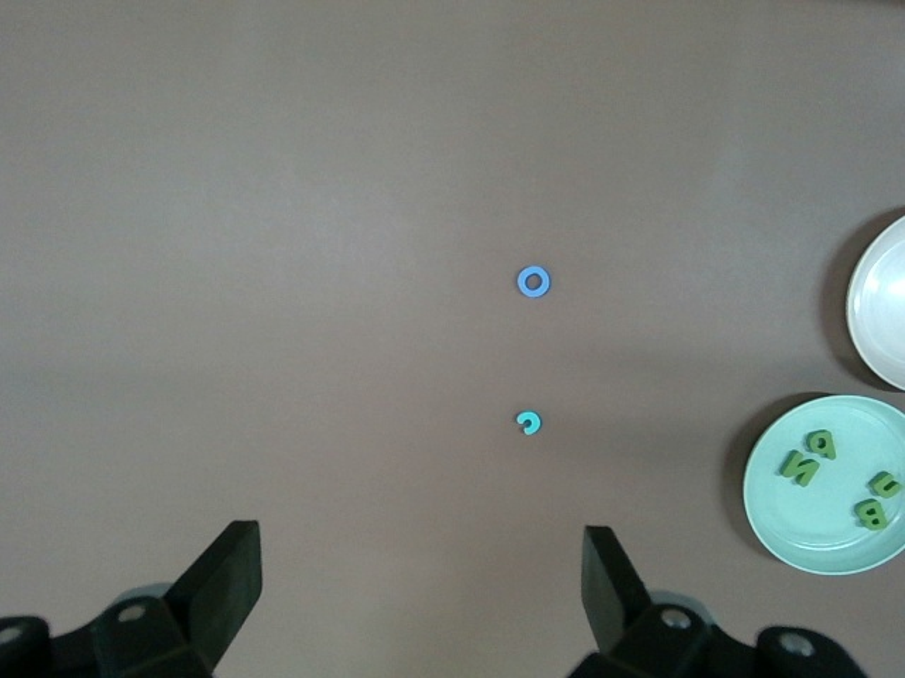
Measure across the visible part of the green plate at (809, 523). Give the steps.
Actual size ~ 19.7 cm
Edges: (824, 397), (824, 574)
Size in the image = 574 - 397 = 177 px
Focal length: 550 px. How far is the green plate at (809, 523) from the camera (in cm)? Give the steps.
Depth = focal length * actual size / size in the image = 550 * 19.7 / 177 = 61.2 cm
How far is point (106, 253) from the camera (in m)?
0.605
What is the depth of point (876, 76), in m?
0.553
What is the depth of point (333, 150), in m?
0.582
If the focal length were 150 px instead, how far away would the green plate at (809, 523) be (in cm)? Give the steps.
Depth = focal length * actual size / size in the image = 150 * 19.7 / 177 = 16.7 cm
